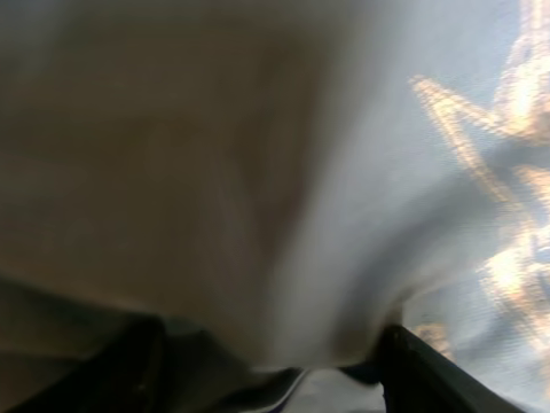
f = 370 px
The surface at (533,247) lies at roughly 8.8 cm from the camera.
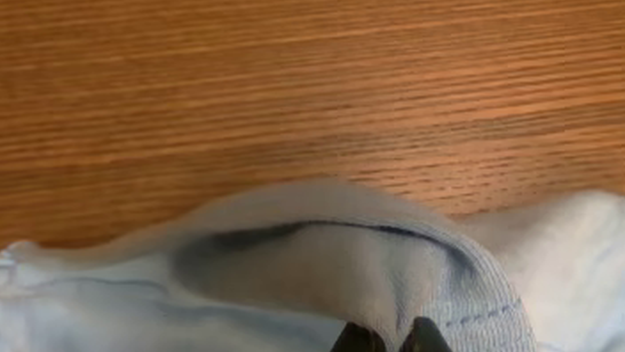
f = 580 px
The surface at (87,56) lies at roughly 24.5 cm from the camera.
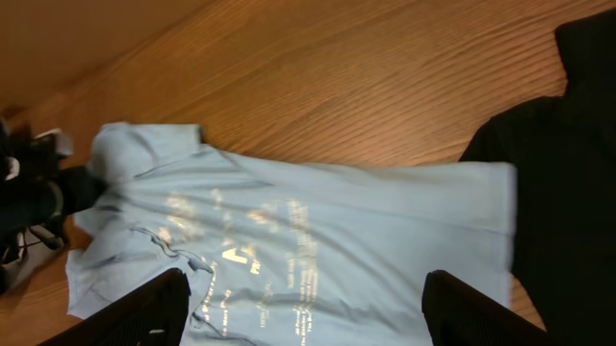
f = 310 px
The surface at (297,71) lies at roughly 47.8 cm from the camera.
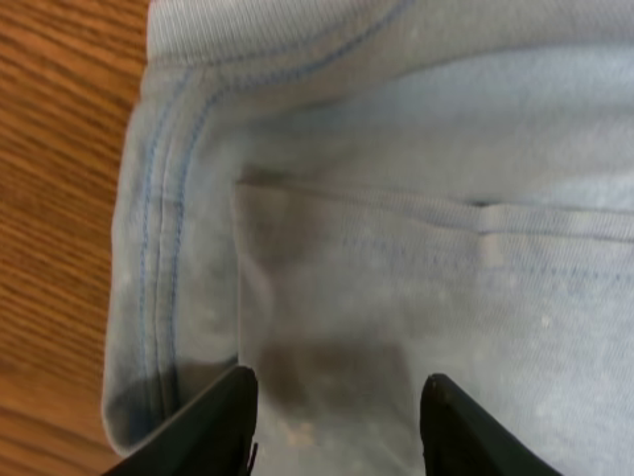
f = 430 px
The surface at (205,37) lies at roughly 10.5 cm from the camera.
